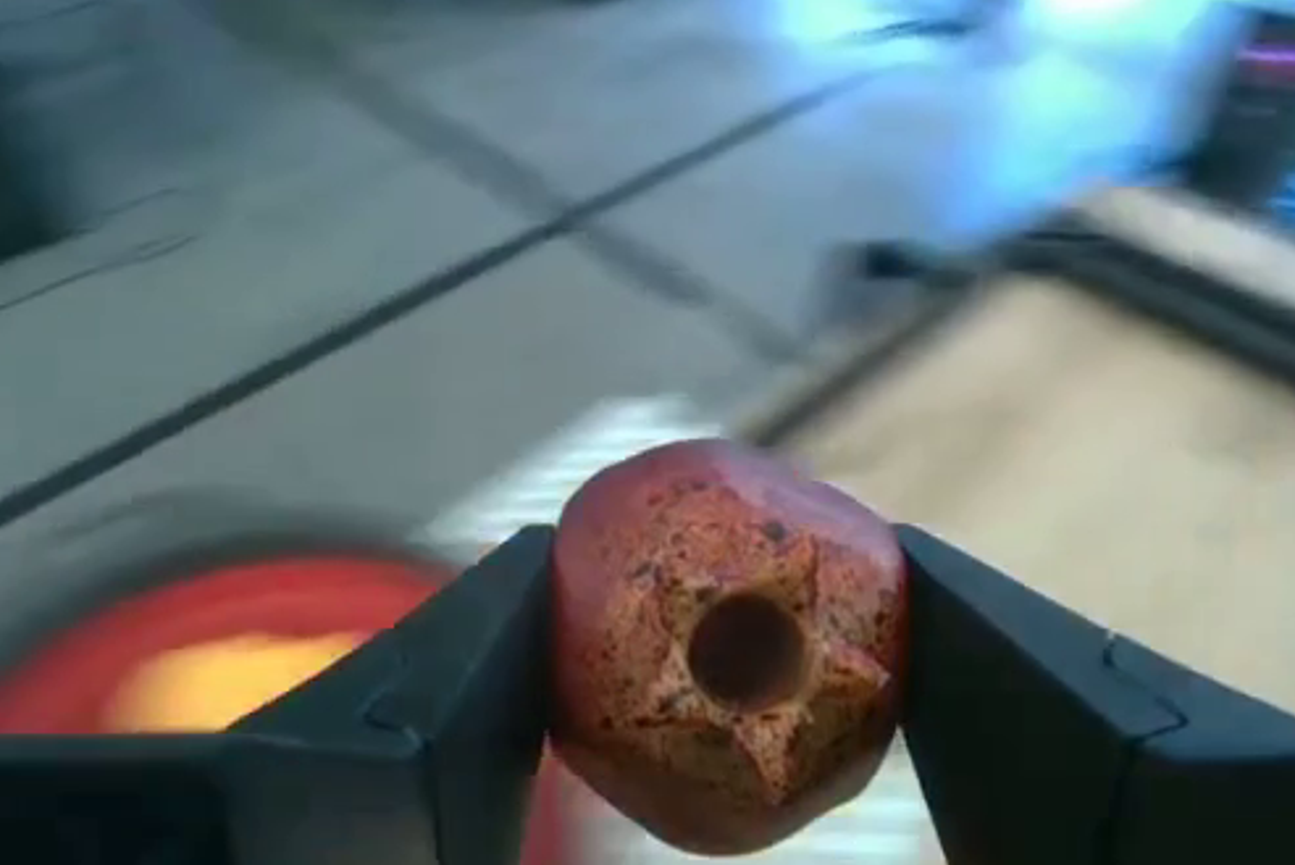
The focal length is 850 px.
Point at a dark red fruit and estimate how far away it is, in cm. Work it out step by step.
Pixel: (731, 619)
Opposite edges: (556, 644), (906, 649)
Size in pixels = √((906 - 556)² + (649 - 644)²) = 350 px
True size ≈ 3.7 cm
Depth = focal length · true size / size in pixels = 850 · 3.7 / 350 = 9.0 cm
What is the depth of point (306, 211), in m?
2.411
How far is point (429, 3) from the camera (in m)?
3.467
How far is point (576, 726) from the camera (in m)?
0.087
